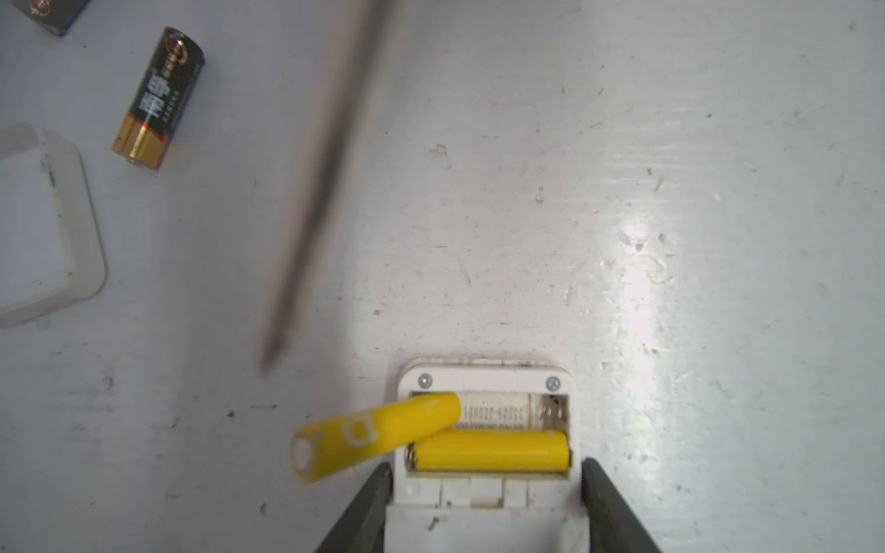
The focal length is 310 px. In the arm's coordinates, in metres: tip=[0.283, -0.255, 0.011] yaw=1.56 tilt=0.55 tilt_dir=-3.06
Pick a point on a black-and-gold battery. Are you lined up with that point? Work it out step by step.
Black-and-gold battery: at (149, 125)
Spot straight below the gripper: (470, 478)
Error right in the image: about -0.104 m
Error up in the image: about 0.104 m
Image right, in the arm's axes = (cos(yaw), sin(yaw)) = (cos(1.56), sin(1.56)) = (0.011, 1.000)
Image up, in the arm's axes = (-sin(yaw), cos(yaw)) = (-1.000, 0.011)
Move = error right * image right + error up * image up = -0.104 * (0.011, 1.000) + 0.104 * (-1.000, 0.011) = (-0.105, -0.103) m
Target = tip + move = (0.283, -0.255) + (-0.105, -0.103) = (0.178, -0.358) m
Length of the move = sqrt((-0.105)^2 + (-0.103)^2) = 0.147 m
Lined up (within 0.02 m)? 0.147 >= 0.02, so no
